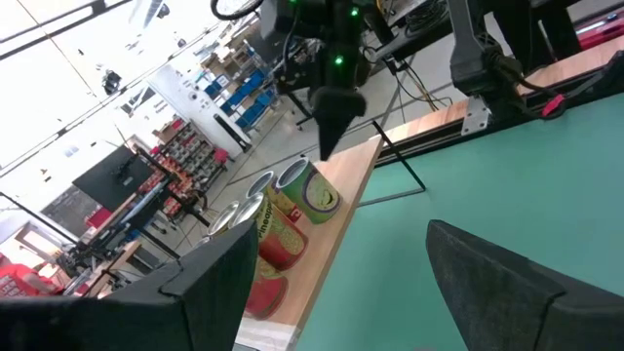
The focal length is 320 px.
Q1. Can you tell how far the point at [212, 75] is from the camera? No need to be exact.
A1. Looks like 5.4m.

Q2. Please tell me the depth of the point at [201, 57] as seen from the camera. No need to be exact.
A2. Close to 5.2m.

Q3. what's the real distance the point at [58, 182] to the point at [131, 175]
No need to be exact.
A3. roughly 2.0m

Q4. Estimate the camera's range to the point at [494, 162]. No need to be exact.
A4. The depth is 0.5m.

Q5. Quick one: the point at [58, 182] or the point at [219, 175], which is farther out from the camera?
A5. The point at [219, 175], I'd say.

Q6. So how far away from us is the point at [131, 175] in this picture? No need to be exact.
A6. Maybe 3.0m.

